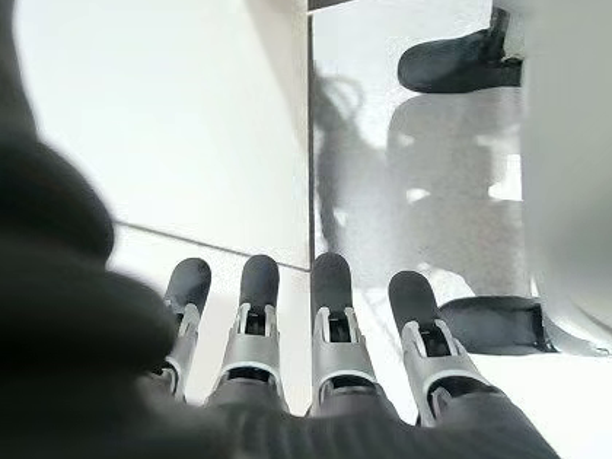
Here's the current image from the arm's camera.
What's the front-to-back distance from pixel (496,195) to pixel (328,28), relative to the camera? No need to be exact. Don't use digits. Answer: Nine centimetres.
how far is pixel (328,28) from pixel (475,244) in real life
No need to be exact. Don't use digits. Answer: Thirty-five centimetres.
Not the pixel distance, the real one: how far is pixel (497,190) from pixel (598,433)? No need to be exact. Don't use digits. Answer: Twenty-eight centimetres.
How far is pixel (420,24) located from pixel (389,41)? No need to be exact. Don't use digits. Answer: Four centimetres.
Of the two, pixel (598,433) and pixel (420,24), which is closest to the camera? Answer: Pixel (598,433).
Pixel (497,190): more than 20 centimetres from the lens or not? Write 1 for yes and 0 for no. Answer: 1
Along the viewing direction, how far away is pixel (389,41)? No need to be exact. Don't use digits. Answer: Sixty-one centimetres.
